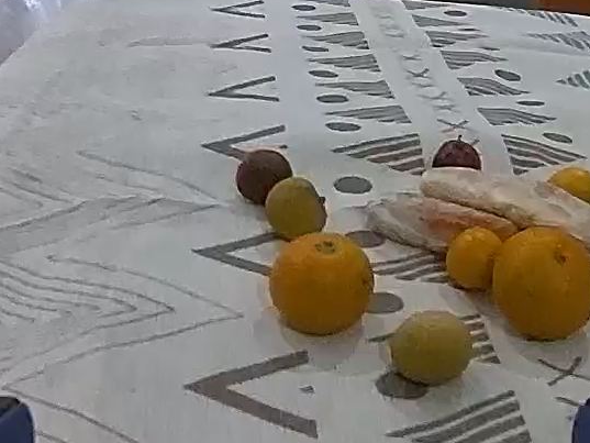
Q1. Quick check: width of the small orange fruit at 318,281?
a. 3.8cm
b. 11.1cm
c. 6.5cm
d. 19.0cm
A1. a.

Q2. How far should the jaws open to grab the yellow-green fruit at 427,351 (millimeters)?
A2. 30mm.

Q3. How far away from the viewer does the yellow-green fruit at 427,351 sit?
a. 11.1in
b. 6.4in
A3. a.

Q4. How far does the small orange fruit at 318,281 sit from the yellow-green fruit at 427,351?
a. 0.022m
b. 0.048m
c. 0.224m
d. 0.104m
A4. b.

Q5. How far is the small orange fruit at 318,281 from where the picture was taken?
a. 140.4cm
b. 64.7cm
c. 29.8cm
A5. c.

